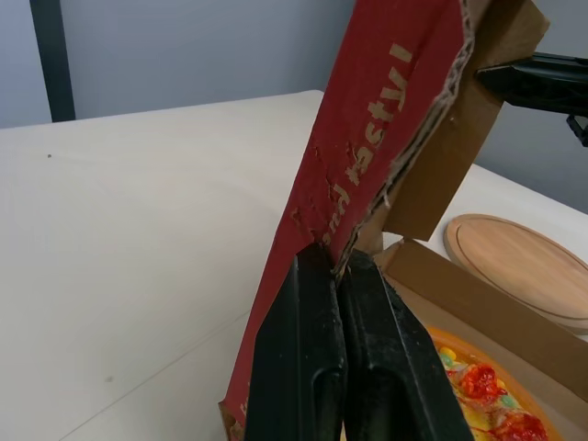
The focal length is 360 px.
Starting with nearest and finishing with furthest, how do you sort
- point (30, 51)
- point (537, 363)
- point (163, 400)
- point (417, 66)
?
point (417, 66) < point (163, 400) < point (537, 363) < point (30, 51)

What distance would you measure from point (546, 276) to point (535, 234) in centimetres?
9.7

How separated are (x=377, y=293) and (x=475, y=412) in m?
0.22

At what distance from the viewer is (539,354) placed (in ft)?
1.00

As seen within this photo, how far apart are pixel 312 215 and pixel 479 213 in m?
0.50

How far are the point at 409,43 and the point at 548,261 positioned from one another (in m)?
0.50

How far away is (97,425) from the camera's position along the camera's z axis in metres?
0.20

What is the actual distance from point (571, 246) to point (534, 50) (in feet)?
1.26

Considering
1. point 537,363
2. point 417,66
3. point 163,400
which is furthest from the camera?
point 537,363

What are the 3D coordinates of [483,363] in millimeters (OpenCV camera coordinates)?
(147, 110, 276)

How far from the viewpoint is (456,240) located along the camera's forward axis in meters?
0.44

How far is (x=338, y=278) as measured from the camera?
0.07 meters

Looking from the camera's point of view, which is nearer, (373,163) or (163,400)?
(373,163)

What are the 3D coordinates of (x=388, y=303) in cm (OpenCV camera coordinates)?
(1.8, 1.6, 6.9)

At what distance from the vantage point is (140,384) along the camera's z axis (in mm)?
220

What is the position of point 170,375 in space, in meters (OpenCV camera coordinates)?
(-0.076, 0.097, 0.227)

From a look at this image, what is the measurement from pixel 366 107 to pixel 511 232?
0.50m

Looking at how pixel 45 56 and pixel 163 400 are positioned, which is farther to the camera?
pixel 45 56

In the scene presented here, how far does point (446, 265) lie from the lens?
0.33m

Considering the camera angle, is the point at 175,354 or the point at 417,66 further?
the point at 175,354

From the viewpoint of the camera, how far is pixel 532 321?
0.30 m

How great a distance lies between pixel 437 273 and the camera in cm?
33.4

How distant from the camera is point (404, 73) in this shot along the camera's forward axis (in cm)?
6.7
